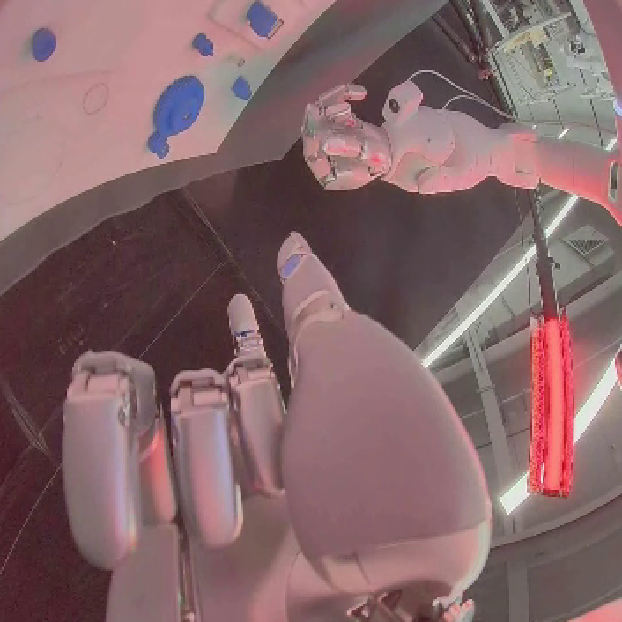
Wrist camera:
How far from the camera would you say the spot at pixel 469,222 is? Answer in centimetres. 117.6 cm
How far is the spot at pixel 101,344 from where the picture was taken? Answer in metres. 0.548 m
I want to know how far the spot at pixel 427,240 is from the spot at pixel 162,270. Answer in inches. 49.7 in
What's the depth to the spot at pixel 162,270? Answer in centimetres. 79.2 cm
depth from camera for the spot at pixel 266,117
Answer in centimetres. 42.8 cm
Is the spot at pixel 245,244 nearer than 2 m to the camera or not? Yes
